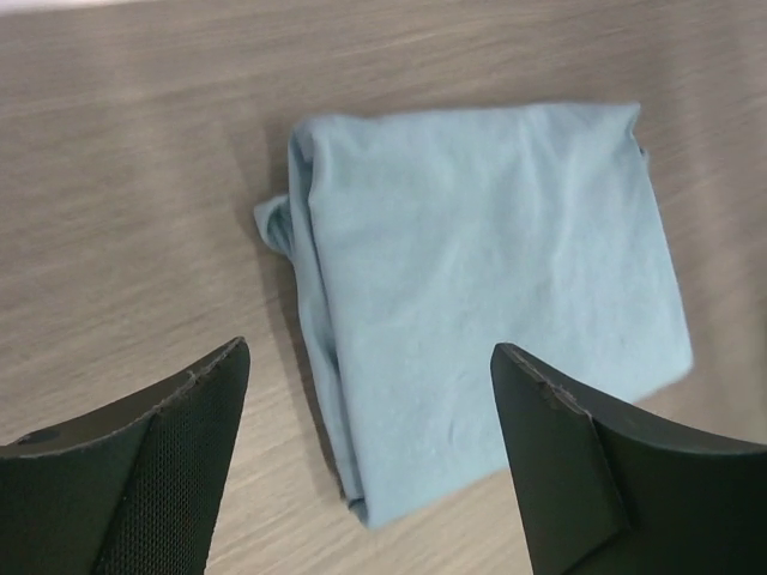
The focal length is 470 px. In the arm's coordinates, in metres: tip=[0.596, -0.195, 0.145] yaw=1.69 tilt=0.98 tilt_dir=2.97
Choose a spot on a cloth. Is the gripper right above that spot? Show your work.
Cloth: pixel (444, 236)
Going straight down, the gripper lands at: (299, 333)
Gap right in the image ≈ 0.073 m
Gap up in the image ≈ 0.052 m
Image right, in the arm's axes = (cos(yaw), sin(yaw)) = (cos(1.69), sin(1.69)) = (-0.119, 0.993)
Image up, in the arm's axes = (-sin(yaw), cos(yaw)) = (-0.993, -0.119)
Move = gap right · image right + gap up · image up = 0.073 · (-0.119, 0.993) + 0.052 · (-0.993, -0.119) = (-0.060, 0.066) m
New position = tip + move = (0.596, -0.195) + (-0.060, 0.066) = (0.536, -0.129) m
Length of the move = √((-0.060)² + 0.066²) = 0.089 m
Lined up (within 0.02 m)? 0.089 ≥ 0.02, so no
